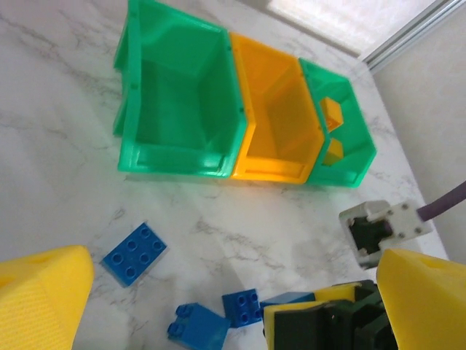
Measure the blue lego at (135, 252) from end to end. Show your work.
Actual span ≈ 4.7 cm
Opposite edges: (113, 274), (154, 234)
Span in the image = √((154 - 113)² + (274 - 234)²) = 57 px
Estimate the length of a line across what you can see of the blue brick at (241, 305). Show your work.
Actual span ≈ 3.0 cm
Opposite edges: (239, 293), (245, 325)
Span in the image = √((245 - 239)² + (325 - 293)²) = 33 px
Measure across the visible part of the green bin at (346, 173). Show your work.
Actual span ≈ 18.3 cm
Opposite edges: (336, 74), (342, 185)
Span in the image = √((342 - 336)² + (185 - 74)²) = 111 px
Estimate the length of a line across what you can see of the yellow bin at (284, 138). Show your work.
Actual span ≈ 18.3 cm
Opposite edges: (276, 50), (278, 181)
Span in the image = √((278 - 276)² + (181 - 50)²) = 131 px
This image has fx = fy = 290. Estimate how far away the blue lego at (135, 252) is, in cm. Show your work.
Distance = focal length · actual span / span in the image = 290 · 4.7 / 57 = 23.9 cm
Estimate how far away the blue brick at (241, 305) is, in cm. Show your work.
Distance = focal length · actual span / span in the image = 290 · 3.0 / 33 = 26.4 cm
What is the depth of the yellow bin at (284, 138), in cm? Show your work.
Distance = focal length · actual span / span in the image = 290 · 18.3 / 131 = 40.5 cm
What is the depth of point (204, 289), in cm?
28.7
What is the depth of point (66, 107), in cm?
28.7
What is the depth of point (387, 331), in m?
0.158
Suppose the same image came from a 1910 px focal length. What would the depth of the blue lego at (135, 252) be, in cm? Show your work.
Distance = focal length · actual span / span in the image = 1910 · 4.7 / 57 = 157.5 cm
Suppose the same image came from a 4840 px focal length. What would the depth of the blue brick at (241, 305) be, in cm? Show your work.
Distance = focal length · actual span / span in the image = 4840 · 3.0 / 33 = 440.0 cm
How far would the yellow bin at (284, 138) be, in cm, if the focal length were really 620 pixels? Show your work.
Distance = focal length · actual span / span in the image = 620 · 18.3 / 131 = 86.6 cm
